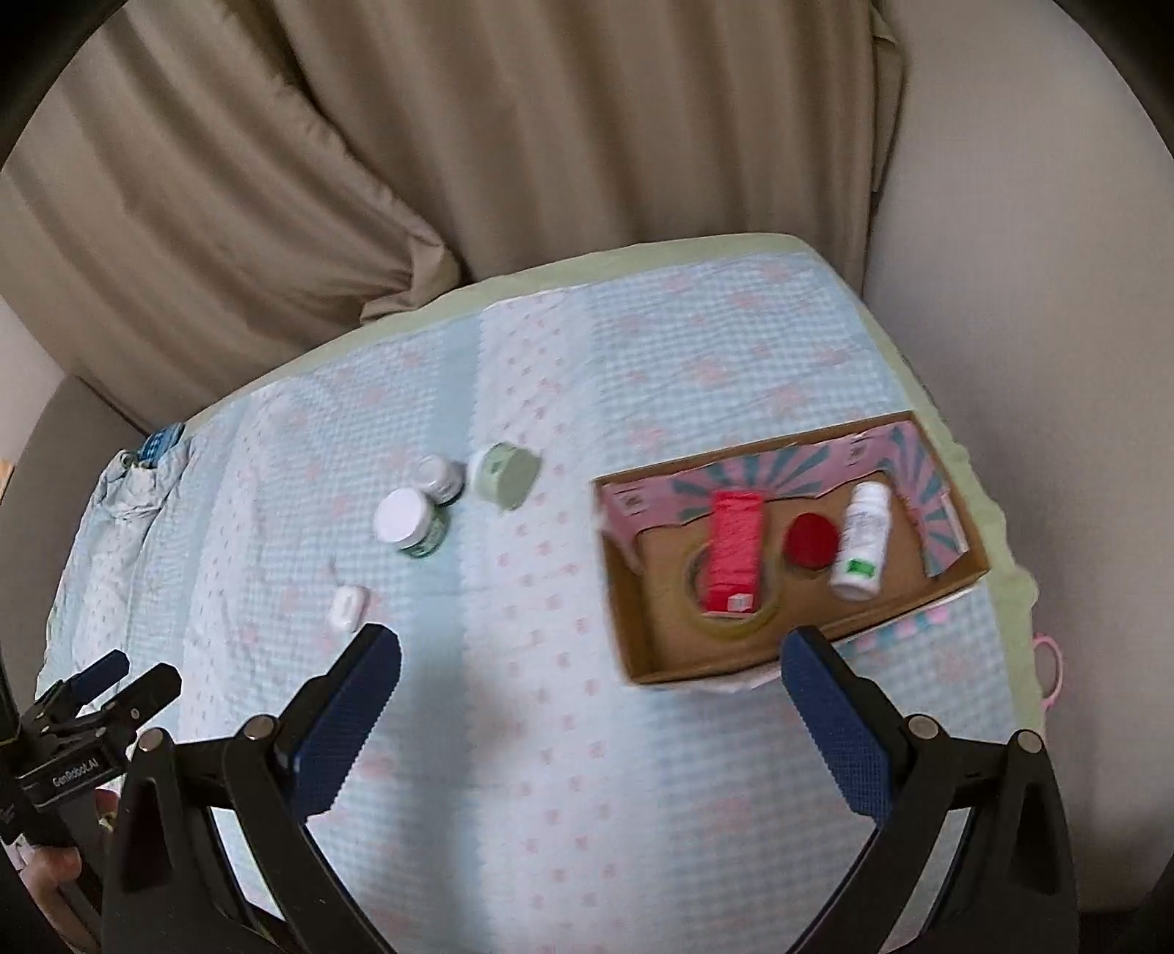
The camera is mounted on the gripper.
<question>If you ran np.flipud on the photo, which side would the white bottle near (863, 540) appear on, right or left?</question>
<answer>Right.</answer>
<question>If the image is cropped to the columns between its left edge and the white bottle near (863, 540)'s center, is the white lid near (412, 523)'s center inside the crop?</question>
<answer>Yes.</answer>
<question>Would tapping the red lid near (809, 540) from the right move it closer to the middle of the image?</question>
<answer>Yes.</answer>
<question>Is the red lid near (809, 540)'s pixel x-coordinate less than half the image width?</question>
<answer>No.</answer>
